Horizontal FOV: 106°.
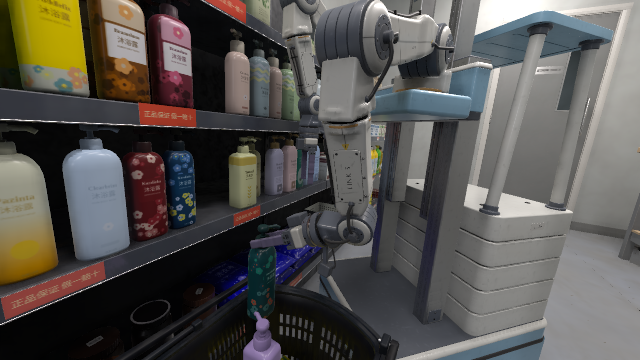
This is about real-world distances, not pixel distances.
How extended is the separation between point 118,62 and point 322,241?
19.62 inches

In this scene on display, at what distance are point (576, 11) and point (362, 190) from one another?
3.298 m

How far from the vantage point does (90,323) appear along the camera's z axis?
808 mm

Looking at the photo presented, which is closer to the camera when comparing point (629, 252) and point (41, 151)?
point (41, 151)

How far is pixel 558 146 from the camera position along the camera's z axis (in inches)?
95.08

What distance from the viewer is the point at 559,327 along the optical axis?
1.126 m

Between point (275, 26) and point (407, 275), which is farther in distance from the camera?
point (275, 26)

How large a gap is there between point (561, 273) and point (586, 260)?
0.445 meters

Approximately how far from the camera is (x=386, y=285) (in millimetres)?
992

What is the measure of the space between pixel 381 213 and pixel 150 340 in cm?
82.8

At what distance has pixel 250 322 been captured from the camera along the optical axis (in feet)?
2.192

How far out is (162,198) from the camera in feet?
1.805

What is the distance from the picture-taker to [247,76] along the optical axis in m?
0.717

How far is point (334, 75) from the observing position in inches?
12.84

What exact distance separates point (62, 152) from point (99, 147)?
0.414 m

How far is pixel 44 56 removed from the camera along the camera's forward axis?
0.358 m

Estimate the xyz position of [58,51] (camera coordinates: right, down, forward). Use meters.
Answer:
(-0.397, -0.195, 0.369)

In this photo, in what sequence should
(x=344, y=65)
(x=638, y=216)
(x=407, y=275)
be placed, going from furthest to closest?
(x=638, y=216)
(x=407, y=275)
(x=344, y=65)

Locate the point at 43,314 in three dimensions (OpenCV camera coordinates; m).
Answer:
(-0.801, 0.389, 0.703)

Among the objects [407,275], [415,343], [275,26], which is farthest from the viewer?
[275,26]

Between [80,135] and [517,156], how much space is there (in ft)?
11.031

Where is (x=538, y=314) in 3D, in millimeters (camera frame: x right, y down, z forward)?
(758, 467, 843)

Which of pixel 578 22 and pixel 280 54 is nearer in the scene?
pixel 578 22
